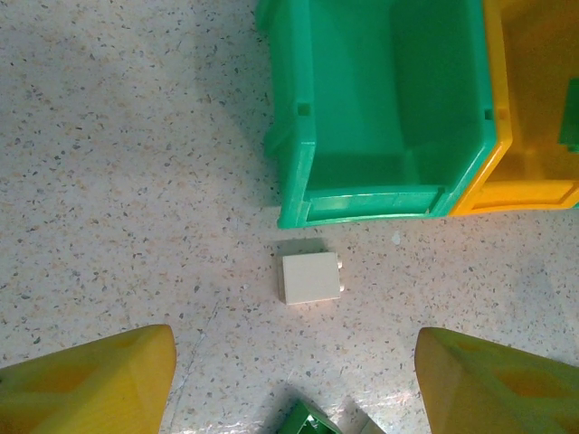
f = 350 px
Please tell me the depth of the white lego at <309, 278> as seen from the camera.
Maybe 0.231 m.
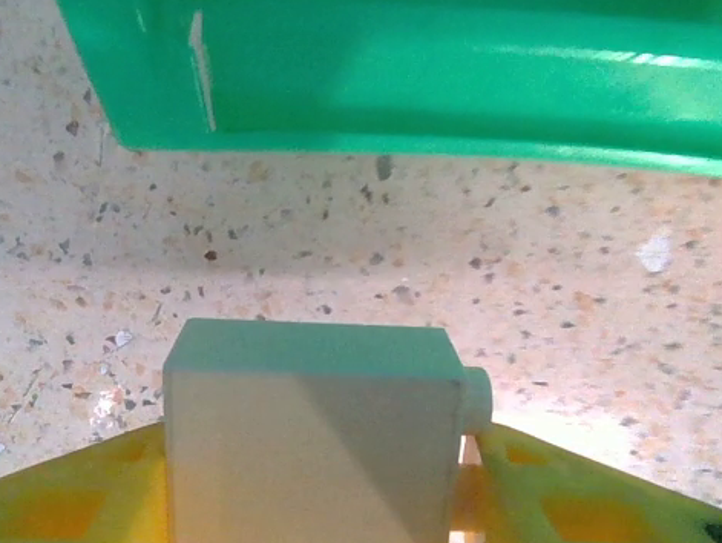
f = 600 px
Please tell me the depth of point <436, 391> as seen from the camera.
Maybe 0.080 m.
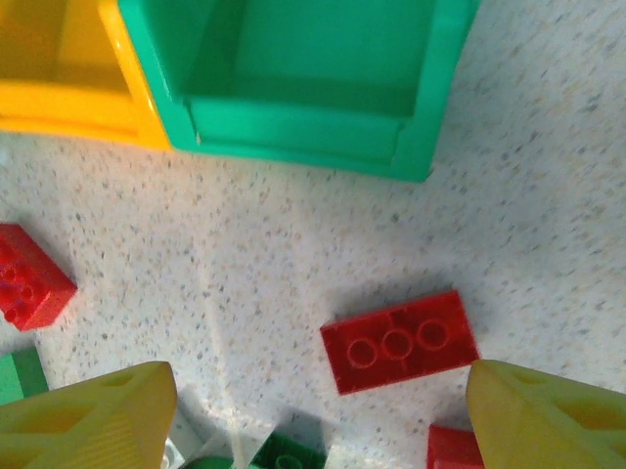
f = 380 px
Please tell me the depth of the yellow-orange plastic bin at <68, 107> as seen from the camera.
Maybe 0.190 m.
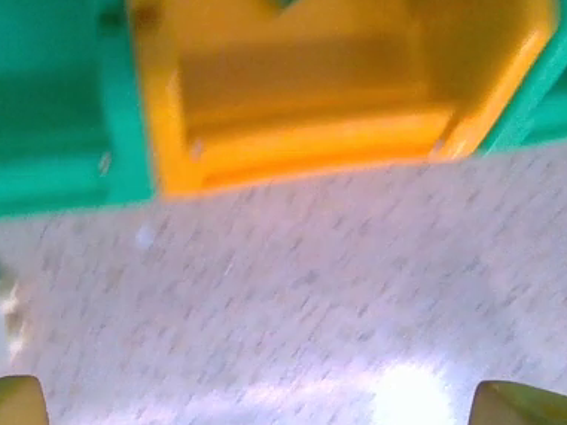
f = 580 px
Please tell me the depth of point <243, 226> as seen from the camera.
Maybe 0.243 m.
